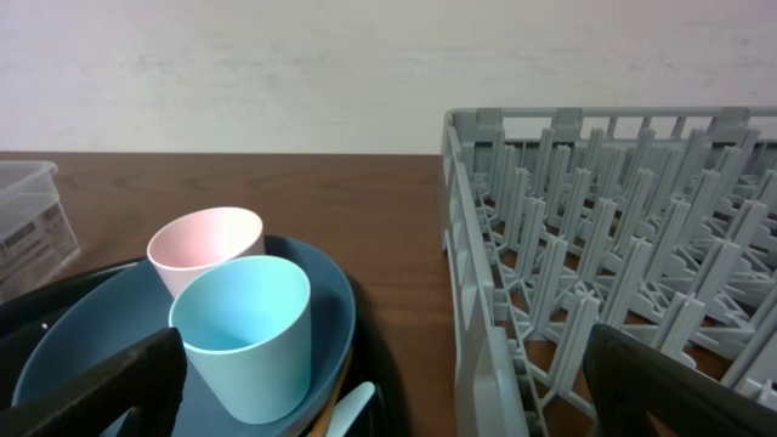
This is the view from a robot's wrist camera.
(1) How far forward must the end effector still travel before its fingertips draw even with the cup at pixel 240,308?
[A] 5.3 inches
[B] 43.7 inches
[C] 10.7 inches
[D] 21.6 inches
Solution: A
(2) Where does the cup at pixel 240,308 sit, left or right, with respect to the gripper?
[A] left
[B] right
Solution: A
(3) How far does the round black tray at pixel 33,311 sit to either side of the jaws?
[A] 11.6 inches to the left
[B] 11.6 inches to the right
Solution: A
(4) Sideways move to line up with the dark blue plate at pixel 117,316, please.
[A] 7.9 inches to the right
[B] 7.9 inches to the left
Solution: B
